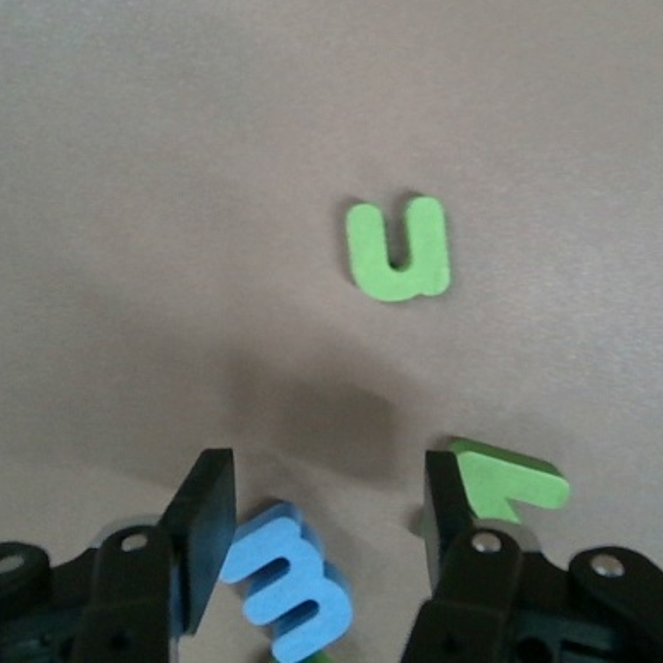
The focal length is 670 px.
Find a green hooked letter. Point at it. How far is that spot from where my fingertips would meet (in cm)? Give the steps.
Where the fingertips would meet: at (327, 510), depth ≈ 16.4 cm
Green hooked letter: at (425, 273), depth ≈ 15.8 cm
Forward = object depth - fingertip depth = 15.8 - 16.4 = -0.6 cm
Right of the fingertips ≈ 2.4 cm
Down from the fingertips ≈ -5.9 cm
Straight-line distance = sqrt(forward^2 + right^2 + down^2) = sqrt((-0.6)^2 + 2.4^2 + (-5.9)^2) = 6.4 cm
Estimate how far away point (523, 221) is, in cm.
16.5
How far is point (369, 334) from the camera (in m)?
0.166
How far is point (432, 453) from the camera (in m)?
0.156
